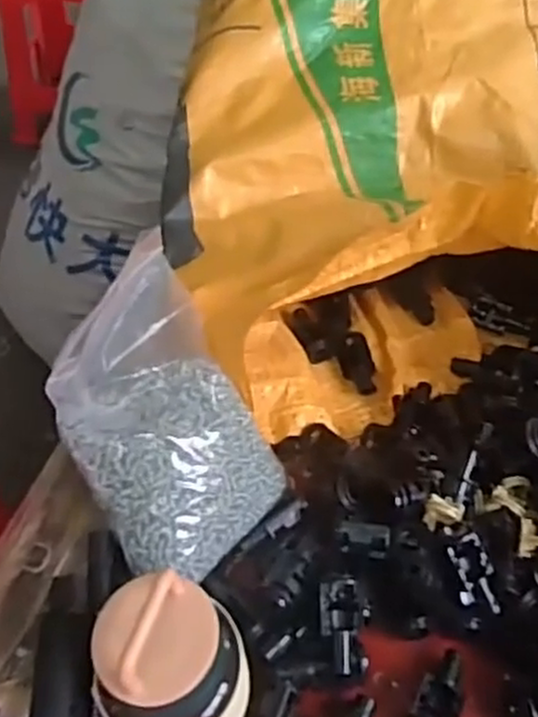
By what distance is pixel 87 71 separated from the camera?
1091 millimetres

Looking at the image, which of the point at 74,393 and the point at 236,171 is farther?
the point at 236,171

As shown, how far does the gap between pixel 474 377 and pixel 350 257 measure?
0.473 ft

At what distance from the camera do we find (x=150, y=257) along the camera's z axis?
0.520m

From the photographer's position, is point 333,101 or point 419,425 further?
point 333,101

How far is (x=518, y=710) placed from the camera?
0.448 metres

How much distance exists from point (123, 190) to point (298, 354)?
656 millimetres

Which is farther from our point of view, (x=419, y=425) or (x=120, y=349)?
(x=419, y=425)

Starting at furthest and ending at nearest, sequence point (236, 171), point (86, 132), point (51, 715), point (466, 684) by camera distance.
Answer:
point (86, 132), point (236, 171), point (466, 684), point (51, 715)

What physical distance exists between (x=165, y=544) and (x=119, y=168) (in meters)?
0.800

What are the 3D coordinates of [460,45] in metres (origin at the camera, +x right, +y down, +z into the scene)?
(0.172, -0.280, 0.639)

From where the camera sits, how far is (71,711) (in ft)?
1.353

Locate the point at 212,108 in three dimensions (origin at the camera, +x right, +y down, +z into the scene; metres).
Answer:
(-0.051, -0.226, 0.647)

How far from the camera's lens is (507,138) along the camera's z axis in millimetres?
600

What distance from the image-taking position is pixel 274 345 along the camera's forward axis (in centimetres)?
60.1

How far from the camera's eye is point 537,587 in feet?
1.483

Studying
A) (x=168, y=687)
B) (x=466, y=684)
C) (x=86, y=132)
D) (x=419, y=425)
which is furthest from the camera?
(x=86, y=132)

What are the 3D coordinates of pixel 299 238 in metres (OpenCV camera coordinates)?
(0.024, -0.095, 0.574)

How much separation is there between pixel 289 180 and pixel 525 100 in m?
0.215

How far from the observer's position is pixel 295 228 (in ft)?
1.891

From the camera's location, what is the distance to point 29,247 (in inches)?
50.12

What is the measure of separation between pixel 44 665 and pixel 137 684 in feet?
0.331

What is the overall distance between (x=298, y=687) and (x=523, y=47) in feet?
1.810
